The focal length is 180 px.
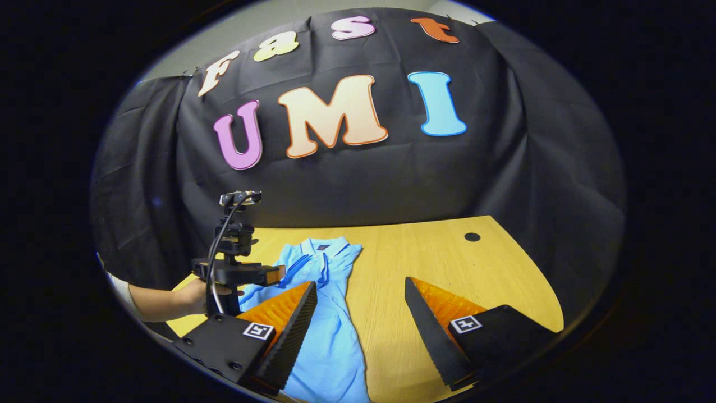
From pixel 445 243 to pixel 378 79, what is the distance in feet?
2.178

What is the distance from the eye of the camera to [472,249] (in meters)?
0.424

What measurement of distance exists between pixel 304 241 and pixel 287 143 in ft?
1.350

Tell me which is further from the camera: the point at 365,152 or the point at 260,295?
the point at 365,152

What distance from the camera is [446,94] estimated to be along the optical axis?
0.466 meters

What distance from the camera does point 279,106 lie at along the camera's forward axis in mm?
541

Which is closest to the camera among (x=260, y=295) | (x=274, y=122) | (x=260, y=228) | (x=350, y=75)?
(x=260, y=295)

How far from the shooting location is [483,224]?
1.722ft

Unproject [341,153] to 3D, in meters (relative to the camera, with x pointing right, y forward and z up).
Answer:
(-0.057, 0.593, 0.187)

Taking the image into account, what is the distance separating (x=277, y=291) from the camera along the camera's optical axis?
0.378 meters

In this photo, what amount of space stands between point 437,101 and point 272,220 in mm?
865

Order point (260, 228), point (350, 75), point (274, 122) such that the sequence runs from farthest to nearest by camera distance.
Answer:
point (260, 228) → point (274, 122) → point (350, 75)

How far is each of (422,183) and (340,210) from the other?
32.3cm

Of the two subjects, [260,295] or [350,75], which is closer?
[260,295]

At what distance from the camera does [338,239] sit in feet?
1.914

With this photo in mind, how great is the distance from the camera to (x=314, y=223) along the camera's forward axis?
28.22 inches

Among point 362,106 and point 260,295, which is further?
point 362,106

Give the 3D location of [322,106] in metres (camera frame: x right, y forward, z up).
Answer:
(-0.124, 0.537, 0.378)

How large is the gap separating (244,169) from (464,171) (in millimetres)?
870

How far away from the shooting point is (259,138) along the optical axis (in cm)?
57.5

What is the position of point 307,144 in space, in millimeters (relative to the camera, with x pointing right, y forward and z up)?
(-178, 590, 230)

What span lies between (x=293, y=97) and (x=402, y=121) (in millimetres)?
410

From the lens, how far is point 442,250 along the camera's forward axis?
45.8cm
